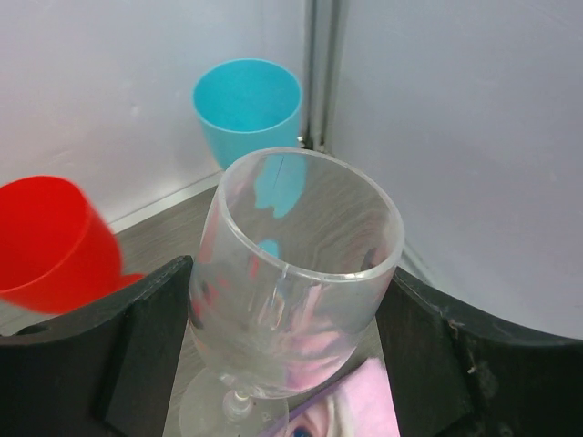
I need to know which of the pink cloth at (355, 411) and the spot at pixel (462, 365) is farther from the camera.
The pink cloth at (355, 411) is further.
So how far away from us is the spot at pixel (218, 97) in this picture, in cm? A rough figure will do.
I'd say 29 centimetres.
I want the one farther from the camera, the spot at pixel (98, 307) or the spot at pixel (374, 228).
The farther one is the spot at pixel (374, 228).
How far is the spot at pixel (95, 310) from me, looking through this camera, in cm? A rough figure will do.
Depth: 9 centimetres.
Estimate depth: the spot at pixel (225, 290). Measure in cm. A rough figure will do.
Roughly 11 centimetres.
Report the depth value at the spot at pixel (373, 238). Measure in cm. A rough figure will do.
13 centimetres or so.
